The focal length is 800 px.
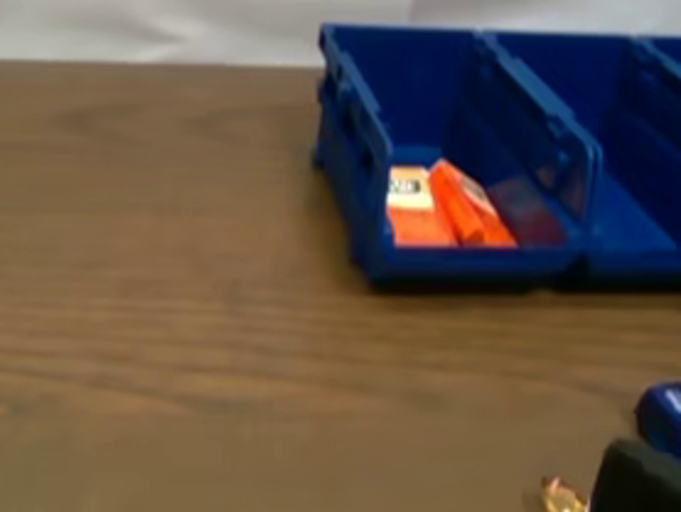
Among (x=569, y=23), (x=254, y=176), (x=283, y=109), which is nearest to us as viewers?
(x=254, y=176)

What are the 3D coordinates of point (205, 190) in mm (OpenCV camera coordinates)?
(-80, -38, 465)

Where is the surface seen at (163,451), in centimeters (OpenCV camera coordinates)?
(-6.9, 7.6, 31.0)

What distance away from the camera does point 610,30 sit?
25.85 inches

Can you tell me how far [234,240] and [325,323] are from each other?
77 millimetres

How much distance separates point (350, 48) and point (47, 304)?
24.0cm

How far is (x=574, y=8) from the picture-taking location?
0.64 meters

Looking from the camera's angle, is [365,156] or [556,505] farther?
[365,156]

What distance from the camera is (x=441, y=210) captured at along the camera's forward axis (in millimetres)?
421

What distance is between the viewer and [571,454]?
347 mm

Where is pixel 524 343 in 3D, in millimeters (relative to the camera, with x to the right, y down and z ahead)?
(83, 40, 398)

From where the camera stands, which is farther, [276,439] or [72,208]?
[72,208]

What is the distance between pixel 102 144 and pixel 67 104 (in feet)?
0.21

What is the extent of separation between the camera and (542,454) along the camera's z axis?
344 millimetres

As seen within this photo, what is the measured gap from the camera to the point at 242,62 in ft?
2.02

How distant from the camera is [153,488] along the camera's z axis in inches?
11.64

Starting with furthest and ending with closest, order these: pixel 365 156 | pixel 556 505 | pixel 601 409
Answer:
pixel 365 156
pixel 601 409
pixel 556 505

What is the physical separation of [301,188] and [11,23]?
271 mm

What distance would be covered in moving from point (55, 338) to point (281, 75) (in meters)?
0.33

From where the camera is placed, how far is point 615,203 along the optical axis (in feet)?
1.68

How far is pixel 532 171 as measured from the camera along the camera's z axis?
0.43 m

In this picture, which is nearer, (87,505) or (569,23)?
(87,505)

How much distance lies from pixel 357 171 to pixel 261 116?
0.529 ft
